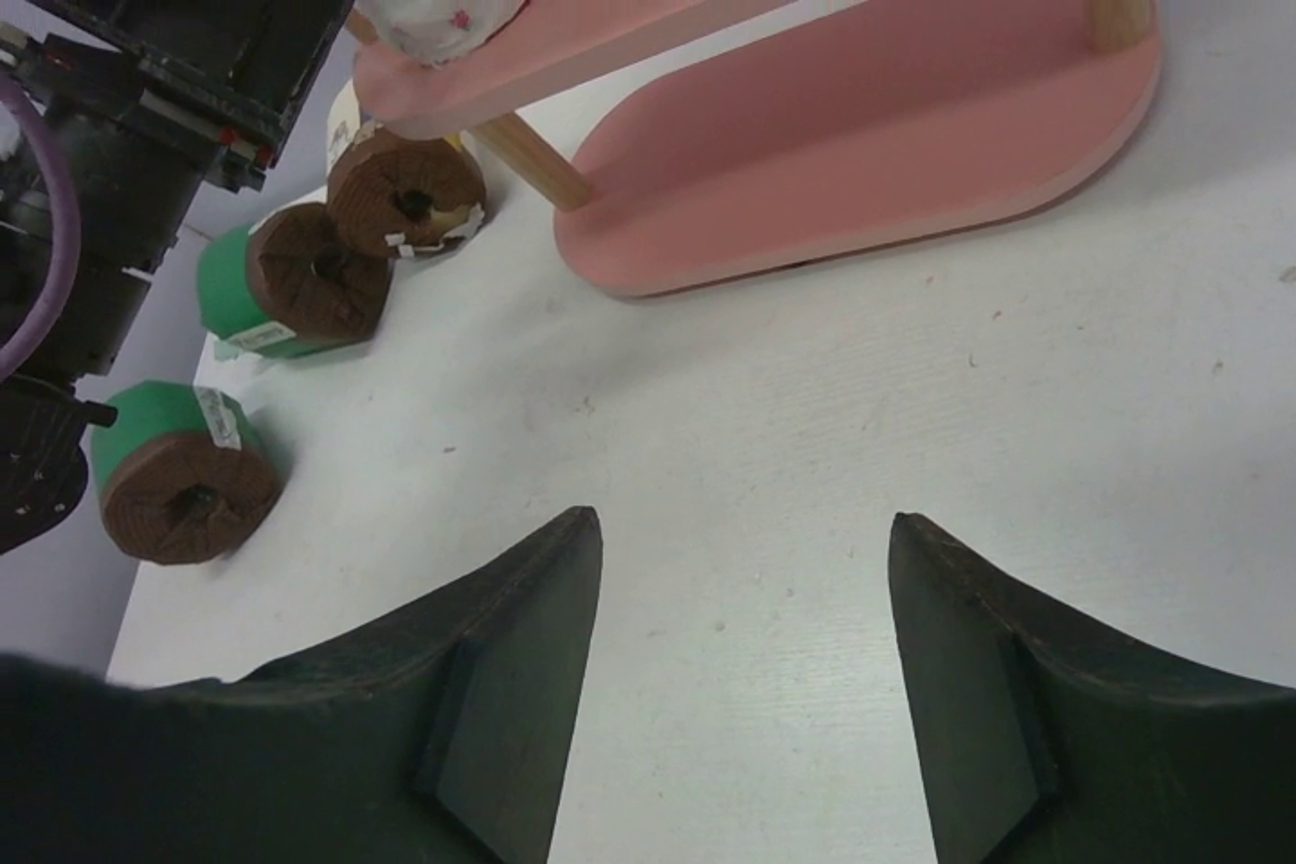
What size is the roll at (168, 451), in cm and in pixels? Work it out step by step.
Real size ≈ 15.1 cm
Endpoints: (138, 386), (216, 554)
Size in pixels = √((216 - 138)² + (554 - 386)²) = 185 px
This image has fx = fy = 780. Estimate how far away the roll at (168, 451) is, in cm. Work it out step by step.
Depth = focal length × real size / size in pixels = 780 × 15.1 / 185 = 63.7 cm
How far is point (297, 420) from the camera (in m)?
0.682
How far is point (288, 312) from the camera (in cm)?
61.2
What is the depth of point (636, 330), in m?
0.528
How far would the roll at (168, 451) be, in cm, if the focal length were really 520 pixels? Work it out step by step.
Depth = focal length × real size / size in pixels = 520 × 15.1 / 185 = 42.4 cm
